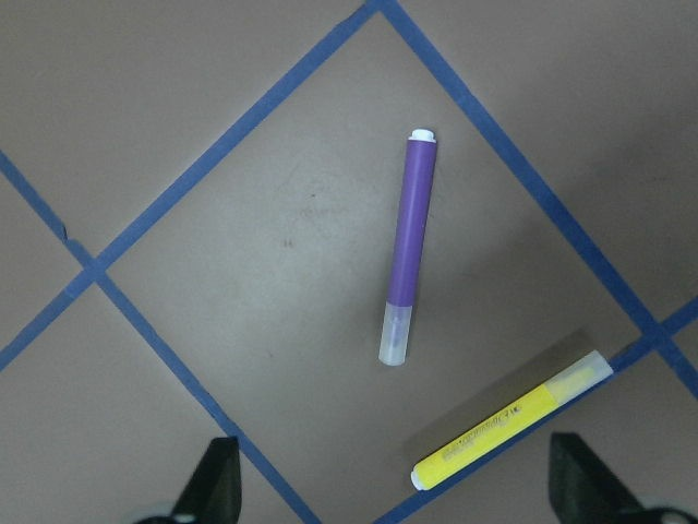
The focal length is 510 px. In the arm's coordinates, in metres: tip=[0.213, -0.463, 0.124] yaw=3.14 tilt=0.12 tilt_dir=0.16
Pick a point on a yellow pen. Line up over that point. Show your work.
Yellow pen: pixel (590, 370)
Where the gripper would land: (402, 331)
Gap right in the image: about 0.104 m
Gap up in the image: about -0.021 m
Image right, in the arm's axes = (cos(yaw), sin(yaw)) = (cos(3.14), sin(3.14)) = (-1.000, 0.002)
Image up, in the arm's axes = (-sin(yaw), cos(yaw)) = (-0.002, -1.000)
Move = gap right * image right + gap up * image up = 0.104 * (-1.000, 0.002) + (-0.021) * (-0.002, -1.000) = (-0.104, 0.021) m
Target = tip + move = (0.213, -0.463) + (-0.104, 0.021) = (0.109, -0.442) m
Distance to move = sqrt((-0.104)^2 + 0.021^2) = 0.106 m
Lined up already (within 0.02 m)? 0.106 >= 0.02, so no
